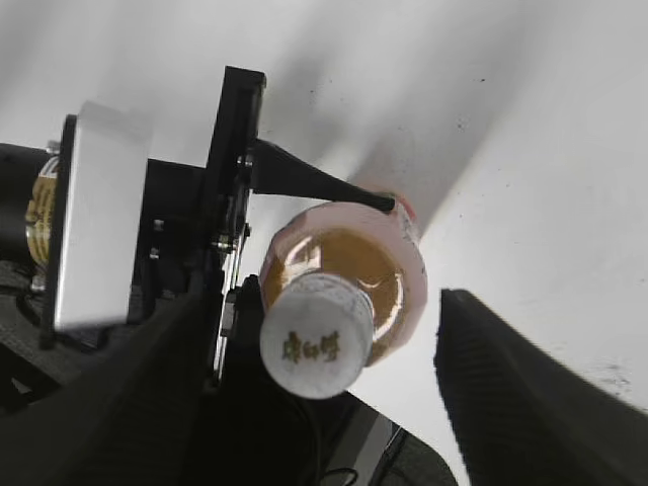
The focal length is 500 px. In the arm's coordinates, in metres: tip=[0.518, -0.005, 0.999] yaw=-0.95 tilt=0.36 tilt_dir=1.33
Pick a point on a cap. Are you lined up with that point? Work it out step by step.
Cap: pixel (315, 347)
Where the gripper would land: (326, 321)
Offset right in the image: about -0.002 m
Offset up in the image: about -0.007 m
Image right, in the arm's axes = (cos(yaw), sin(yaw)) = (cos(-0.95), sin(-0.95)) = (0.582, -0.813)
Image up, in the arm's axes = (-sin(yaw), cos(yaw)) = (0.813, 0.582)
Move = offset right * image right + offset up * image up = -0.002 * (0.582, -0.813) + (-0.007) * (0.813, 0.582) = (-0.007, -0.002) m
Goal = tip + move = (0.518, -0.005) + (-0.007, -0.002) = (0.511, -0.007) m
Distance to move = sqrt((-0.007)^2 + (-0.002)^2) = 0.007 m
Lined up (within 0.02 m)? 0.007 < 0.02, so yes
